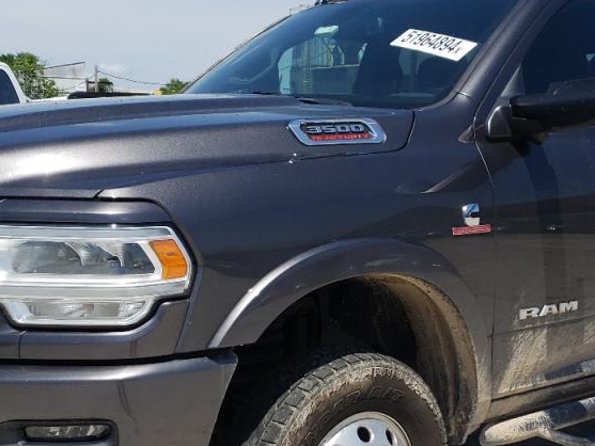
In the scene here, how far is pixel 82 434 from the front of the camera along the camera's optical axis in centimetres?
269

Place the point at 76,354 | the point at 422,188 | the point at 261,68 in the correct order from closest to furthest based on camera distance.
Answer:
the point at 76,354 < the point at 422,188 < the point at 261,68

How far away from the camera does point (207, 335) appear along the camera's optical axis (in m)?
2.72

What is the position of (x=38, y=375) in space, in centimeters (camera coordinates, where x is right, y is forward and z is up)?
(-63, 265, -37)

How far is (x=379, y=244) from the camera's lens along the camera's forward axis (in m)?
3.02

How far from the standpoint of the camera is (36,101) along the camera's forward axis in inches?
148

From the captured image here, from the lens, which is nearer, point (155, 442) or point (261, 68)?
point (155, 442)

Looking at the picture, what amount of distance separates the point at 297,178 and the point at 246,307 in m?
0.40

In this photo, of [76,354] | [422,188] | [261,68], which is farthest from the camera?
[261,68]

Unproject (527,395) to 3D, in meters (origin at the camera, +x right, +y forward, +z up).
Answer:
(0.80, 3.65, -0.60)

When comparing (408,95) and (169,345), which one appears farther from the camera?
(408,95)

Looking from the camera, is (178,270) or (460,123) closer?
(178,270)

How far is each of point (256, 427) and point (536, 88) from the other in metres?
1.59

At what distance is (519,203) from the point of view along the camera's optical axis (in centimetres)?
341

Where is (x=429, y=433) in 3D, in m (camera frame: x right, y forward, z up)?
(0.40, 3.20, -0.64)

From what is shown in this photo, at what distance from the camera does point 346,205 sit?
3.00 meters

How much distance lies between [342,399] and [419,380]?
0.33 metres

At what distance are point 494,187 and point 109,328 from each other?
1.34 m

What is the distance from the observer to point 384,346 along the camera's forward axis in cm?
358

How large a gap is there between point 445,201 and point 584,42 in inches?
44.2

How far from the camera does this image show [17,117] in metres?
3.10

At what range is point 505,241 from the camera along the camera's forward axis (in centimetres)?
337

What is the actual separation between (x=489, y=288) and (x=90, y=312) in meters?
1.30
